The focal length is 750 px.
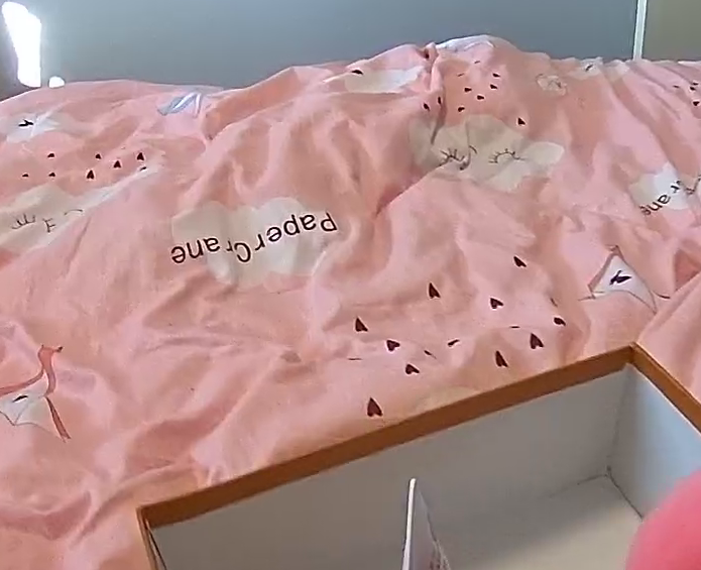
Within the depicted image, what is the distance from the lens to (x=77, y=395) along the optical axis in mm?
577

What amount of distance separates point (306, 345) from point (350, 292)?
0.074m

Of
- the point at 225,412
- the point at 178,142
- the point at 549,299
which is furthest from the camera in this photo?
the point at 178,142

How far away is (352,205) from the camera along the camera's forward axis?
79.9 cm

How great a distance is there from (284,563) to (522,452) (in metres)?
0.156

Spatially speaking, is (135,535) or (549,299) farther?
(549,299)

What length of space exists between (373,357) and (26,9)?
1857mm

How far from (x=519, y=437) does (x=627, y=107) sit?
84.1 centimetres

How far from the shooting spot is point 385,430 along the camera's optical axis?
38.1 centimetres

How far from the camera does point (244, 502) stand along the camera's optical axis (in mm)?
367

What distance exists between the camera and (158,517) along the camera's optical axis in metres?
0.350

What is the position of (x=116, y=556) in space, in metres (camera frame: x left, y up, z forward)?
(0.138, -0.150, 0.401)

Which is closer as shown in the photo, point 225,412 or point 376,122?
point 225,412

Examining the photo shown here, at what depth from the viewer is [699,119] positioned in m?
1.058

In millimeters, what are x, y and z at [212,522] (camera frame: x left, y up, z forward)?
(72, -118, 365)

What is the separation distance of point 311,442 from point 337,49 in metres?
1.855

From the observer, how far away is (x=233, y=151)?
0.840 meters

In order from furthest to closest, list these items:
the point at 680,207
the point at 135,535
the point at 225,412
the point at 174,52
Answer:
1. the point at 174,52
2. the point at 680,207
3. the point at 225,412
4. the point at 135,535

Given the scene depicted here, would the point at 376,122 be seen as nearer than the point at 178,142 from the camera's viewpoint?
Yes

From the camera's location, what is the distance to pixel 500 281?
68.1 centimetres

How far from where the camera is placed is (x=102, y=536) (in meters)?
0.417

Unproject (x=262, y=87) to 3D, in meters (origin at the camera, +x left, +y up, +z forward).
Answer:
(0.143, 0.318, 1.176)

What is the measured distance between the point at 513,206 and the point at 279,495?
0.515 meters
